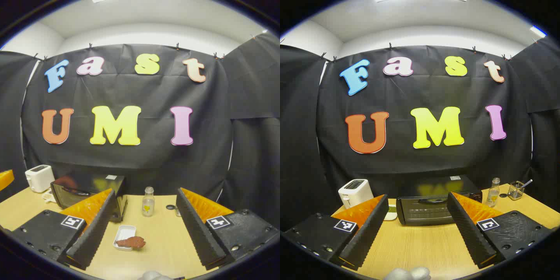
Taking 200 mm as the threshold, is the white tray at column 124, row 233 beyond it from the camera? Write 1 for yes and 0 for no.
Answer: 1
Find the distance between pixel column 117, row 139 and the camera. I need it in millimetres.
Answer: approximately 854 mm
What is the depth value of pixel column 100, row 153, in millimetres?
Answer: approximately 851 mm
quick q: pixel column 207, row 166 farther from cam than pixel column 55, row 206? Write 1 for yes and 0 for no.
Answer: 1
